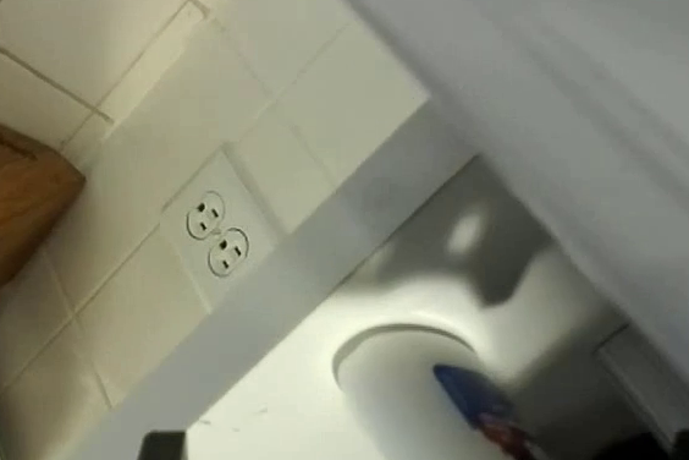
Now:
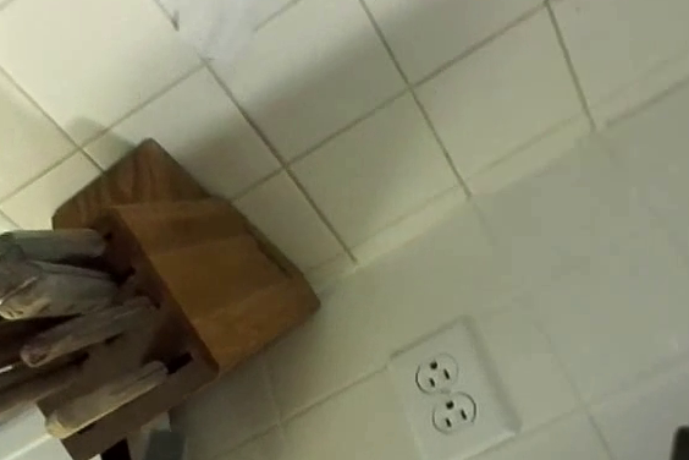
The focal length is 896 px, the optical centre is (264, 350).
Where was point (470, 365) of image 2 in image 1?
[236, 195]
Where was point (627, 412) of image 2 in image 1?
hidden
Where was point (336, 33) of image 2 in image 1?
out of view
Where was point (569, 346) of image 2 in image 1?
[328, 142]
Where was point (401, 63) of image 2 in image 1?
out of view
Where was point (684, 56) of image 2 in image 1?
out of view
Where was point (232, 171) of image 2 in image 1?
out of view
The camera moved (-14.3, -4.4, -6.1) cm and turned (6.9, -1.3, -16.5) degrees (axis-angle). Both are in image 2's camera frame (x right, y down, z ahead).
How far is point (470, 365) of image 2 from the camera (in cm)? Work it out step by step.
Same point in image 1: (236, 195)
Lens distortion: small
Without the rotation = (236, 195) rotated by (-6.9, 1.3, 16.5) degrees = (286, 304)
Parallax in x = 286 − 470 = -184 px
Pixels from centre = 286 − 264 = 22 px
Depth = (focal length × move right − pixels from centre × move ahead) ÷ parallax = (896 × (-14.3) − 22 × (-6.1)) ÷ (-184) = (-12812.8 − (-134.2)) ÷ (-184) = -12678.6 ÷ (-184) = 68.9 cm
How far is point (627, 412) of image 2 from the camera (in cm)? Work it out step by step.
Same point in image 1: hidden, so can't triangulate
Depth ≈ 61.6 cm
